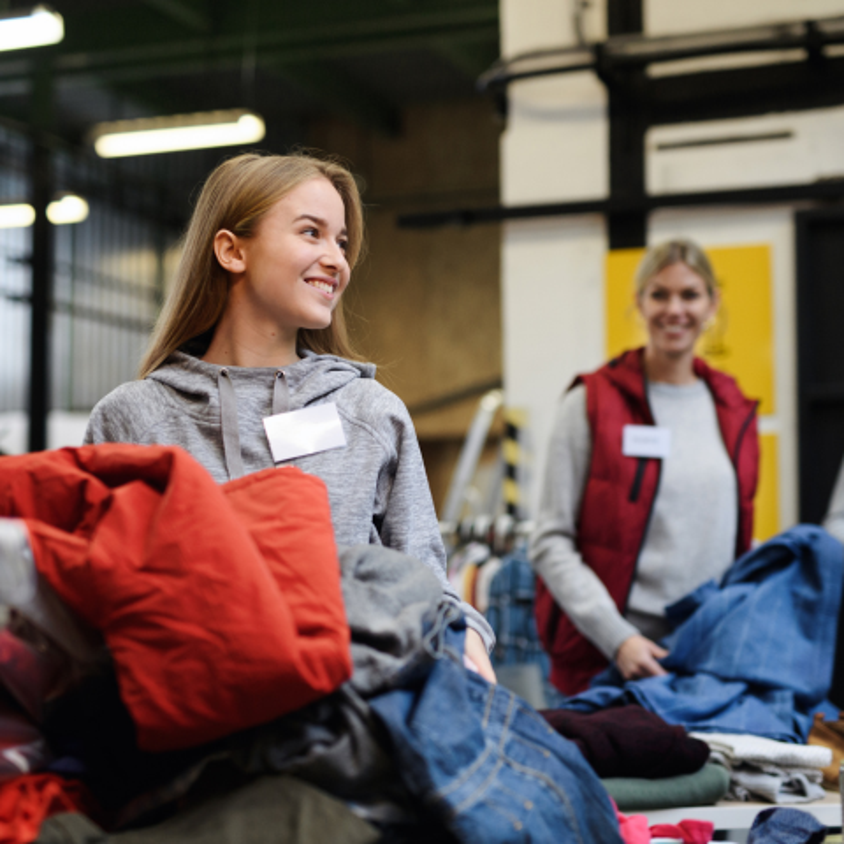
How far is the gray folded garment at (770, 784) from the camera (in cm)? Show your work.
Opposite edges: (730, 781), (824, 789)
Real size ≈ 15.4 cm
Apparent size = √((824 − 730)² + (789 − 781)²) = 94 px
Focal length ≈ 1010 px
Distance = focal length × real size ÷ apparent size = 1010 × 15.4 ÷ 94 = 165.5 cm
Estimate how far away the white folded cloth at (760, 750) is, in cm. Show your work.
Opposite edges: (698, 738), (830, 749)
Real size ≈ 21.8 cm
Apparent size = √((830 − 698)² + (749 − 738)²) = 132 px
Distance = focal length × real size ÷ apparent size = 1010 × 21.8 ÷ 132 = 166.8 cm
